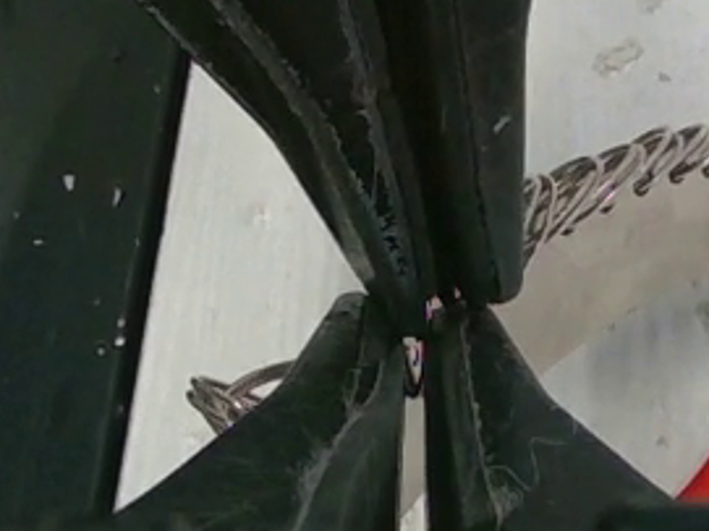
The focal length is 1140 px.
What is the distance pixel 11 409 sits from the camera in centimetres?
27.6

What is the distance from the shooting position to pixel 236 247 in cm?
27.3

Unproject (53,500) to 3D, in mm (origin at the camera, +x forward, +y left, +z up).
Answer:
(267, 68, -53)

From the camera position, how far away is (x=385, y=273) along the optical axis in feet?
0.414

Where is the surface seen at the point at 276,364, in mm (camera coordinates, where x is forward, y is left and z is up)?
(260, 17, -22)

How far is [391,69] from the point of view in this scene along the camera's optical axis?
0.107 metres

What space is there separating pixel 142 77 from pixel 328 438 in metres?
0.213

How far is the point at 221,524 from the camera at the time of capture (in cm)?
7.9

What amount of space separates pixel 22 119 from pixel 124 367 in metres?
0.076

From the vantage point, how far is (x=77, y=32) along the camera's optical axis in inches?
11.97

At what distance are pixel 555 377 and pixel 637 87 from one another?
0.070 metres

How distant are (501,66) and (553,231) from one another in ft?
0.202

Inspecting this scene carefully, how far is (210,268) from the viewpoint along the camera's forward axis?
10.77 inches

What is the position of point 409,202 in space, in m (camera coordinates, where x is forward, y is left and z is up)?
(0.119, -0.006, 0.007)

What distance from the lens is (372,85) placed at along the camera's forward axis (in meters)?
0.105

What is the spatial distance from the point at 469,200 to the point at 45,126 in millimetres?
201

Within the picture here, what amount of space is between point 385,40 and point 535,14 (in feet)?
0.570

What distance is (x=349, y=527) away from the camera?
0.282ft
